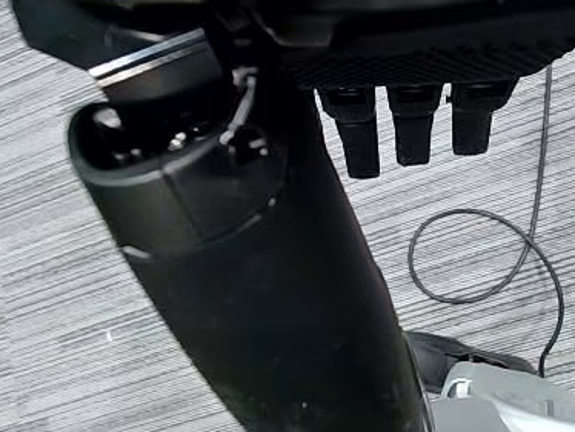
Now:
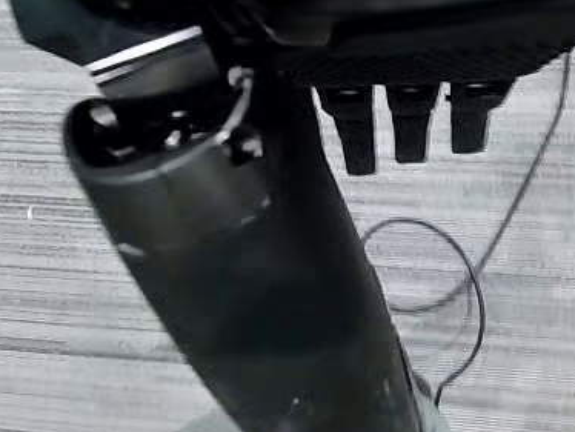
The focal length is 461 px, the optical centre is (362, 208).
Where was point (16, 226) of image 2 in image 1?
[101, 352]
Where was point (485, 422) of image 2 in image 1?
out of view
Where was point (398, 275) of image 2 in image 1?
[457, 269]
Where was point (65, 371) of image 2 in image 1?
out of view
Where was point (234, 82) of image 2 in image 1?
on the gripper
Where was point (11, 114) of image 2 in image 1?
[66, 255]
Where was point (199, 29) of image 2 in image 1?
on the gripper
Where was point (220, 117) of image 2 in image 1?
on the gripper
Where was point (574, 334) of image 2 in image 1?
out of view
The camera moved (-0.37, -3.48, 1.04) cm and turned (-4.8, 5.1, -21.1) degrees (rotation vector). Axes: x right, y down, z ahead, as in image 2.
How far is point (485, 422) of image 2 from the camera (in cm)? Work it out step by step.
Same point in image 1: out of view, so can't triangulate
Estimated depth ≈ 63.8 cm
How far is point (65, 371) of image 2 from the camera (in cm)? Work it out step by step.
Same point in image 1: out of view, so can't triangulate
Estimated depth ≈ 67.1 cm
